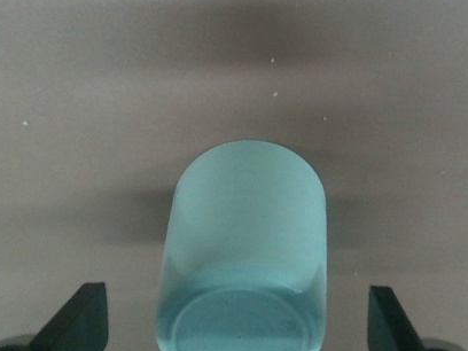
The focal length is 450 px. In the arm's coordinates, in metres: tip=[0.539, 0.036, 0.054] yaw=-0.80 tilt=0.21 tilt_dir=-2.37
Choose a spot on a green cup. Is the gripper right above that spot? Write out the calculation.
Green cup: at (242, 287)
Where the gripper would land: (242, 296)
Gap right in the image ≈ 0.002 m
Gap up in the image ≈ 0.024 m
Image right, in the arm's axes = (cos(yaw), sin(yaw)) = (cos(-0.80), sin(-0.80)) = (0.697, -0.717)
Image up, in the arm's axes = (-sin(yaw), cos(yaw)) = (0.717, 0.697)
Move = gap right × image right + gap up × image up = 0.002 × (0.697, -0.717) + 0.024 × (0.717, 0.697) = (0.019, 0.015) m
New position = tip + move = (0.539, 0.036) + (0.019, 0.015) = (0.558, 0.051) m
Length of the move = √(0.019² + 0.015²) = 0.024 m
Lined up (within 0.02 m)? 0.024 ≥ 0.02, so no
